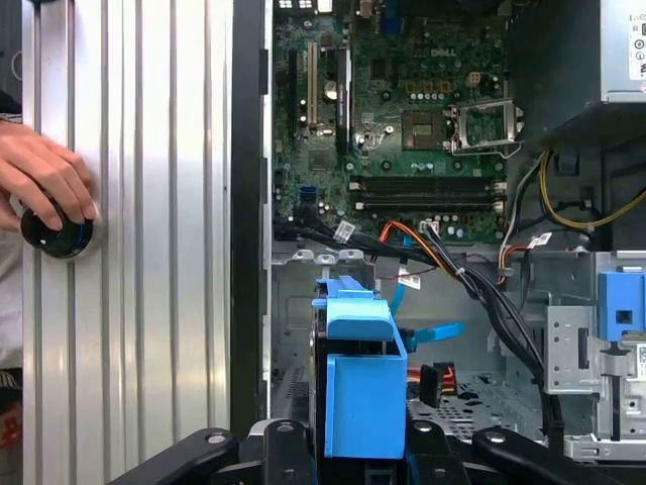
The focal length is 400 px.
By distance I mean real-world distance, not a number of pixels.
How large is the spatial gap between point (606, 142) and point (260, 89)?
1.097ft

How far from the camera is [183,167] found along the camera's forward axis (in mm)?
452

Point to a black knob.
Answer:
(54, 235)

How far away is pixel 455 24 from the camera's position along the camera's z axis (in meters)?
0.424

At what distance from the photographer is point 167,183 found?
45.2 centimetres

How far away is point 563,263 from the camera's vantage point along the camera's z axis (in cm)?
31.1

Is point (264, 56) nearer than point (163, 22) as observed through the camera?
Yes

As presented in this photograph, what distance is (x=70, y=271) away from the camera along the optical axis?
45.4cm

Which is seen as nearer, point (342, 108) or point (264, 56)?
point (264, 56)

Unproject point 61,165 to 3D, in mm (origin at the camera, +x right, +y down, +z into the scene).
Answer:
(-265, -84, 405)

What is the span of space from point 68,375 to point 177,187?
246mm

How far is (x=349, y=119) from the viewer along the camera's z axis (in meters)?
0.358

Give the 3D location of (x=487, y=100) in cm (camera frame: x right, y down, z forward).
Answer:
(16.9, -14.8, 40.3)

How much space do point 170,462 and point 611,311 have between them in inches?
11.21

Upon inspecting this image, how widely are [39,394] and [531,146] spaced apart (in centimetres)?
59.6

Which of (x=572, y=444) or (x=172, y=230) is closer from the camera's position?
(x=572, y=444)

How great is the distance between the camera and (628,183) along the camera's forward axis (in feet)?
1.272

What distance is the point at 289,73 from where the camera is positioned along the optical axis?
426 mm
